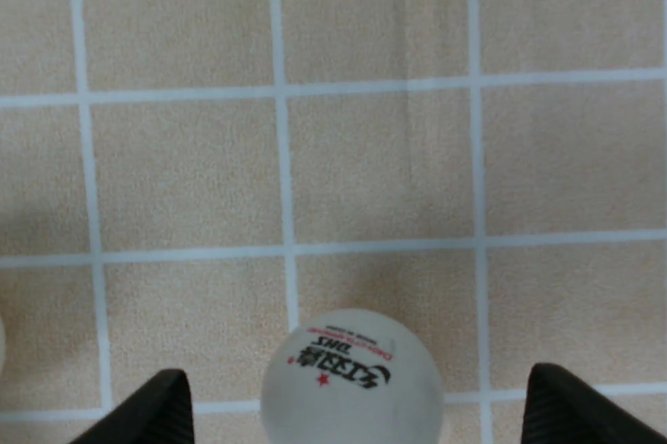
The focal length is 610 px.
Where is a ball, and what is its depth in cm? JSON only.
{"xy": [350, 404], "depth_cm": 11.6}
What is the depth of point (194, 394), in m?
0.16
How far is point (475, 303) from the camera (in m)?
0.15
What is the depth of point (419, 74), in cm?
15.0
